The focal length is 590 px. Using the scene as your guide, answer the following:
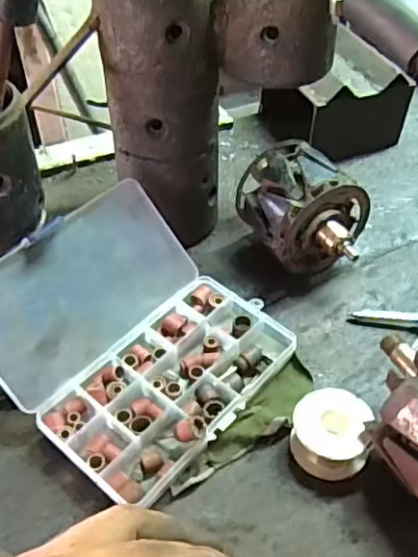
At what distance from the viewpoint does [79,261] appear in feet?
1.440

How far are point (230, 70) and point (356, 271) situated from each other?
0.671 ft

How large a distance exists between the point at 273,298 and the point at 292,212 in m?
0.082

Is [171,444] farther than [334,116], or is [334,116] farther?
[334,116]

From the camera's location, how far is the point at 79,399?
16.01 inches

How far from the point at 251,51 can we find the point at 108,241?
174 millimetres

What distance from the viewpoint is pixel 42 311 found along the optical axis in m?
0.422

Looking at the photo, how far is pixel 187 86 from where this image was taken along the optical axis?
433mm

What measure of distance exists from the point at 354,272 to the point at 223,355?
6.34 inches

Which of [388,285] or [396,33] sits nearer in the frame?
[396,33]

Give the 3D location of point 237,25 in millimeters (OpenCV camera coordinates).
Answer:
(20, -178, 416)

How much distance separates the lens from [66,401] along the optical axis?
40.9 centimetres

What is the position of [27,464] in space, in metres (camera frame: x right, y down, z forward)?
(-0.121, 0.124, 0.391)

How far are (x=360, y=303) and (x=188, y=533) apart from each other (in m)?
0.271

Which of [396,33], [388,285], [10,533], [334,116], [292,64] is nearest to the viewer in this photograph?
[396,33]

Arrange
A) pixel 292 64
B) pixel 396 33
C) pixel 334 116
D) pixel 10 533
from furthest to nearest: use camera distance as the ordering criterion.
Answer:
pixel 334 116 → pixel 292 64 → pixel 10 533 → pixel 396 33

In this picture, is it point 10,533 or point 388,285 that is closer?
point 10,533

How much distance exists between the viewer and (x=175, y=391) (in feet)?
1.344

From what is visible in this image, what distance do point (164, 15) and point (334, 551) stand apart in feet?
1.188

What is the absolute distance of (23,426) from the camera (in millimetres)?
415

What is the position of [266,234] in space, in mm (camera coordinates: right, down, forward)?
(47, -37, 485)

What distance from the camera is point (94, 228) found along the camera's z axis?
446 millimetres

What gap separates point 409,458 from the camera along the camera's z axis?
332mm
